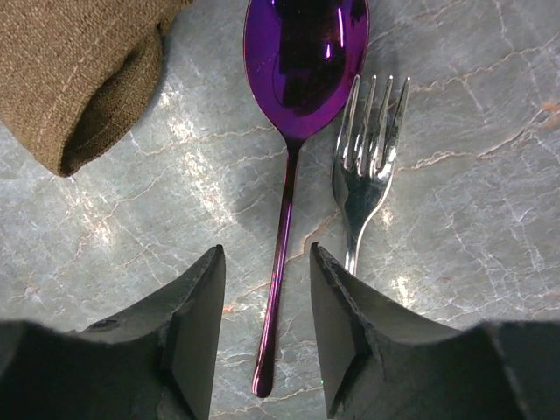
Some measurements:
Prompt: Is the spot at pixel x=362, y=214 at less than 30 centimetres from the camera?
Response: yes

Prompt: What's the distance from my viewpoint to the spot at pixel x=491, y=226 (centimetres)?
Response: 15.4 centimetres

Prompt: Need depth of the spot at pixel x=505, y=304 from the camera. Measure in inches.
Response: 6.7 inches

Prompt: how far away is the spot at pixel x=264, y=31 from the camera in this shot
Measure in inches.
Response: 4.5 inches

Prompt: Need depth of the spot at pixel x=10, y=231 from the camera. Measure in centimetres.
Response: 18.2 centimetres

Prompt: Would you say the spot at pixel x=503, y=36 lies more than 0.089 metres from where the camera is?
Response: yes

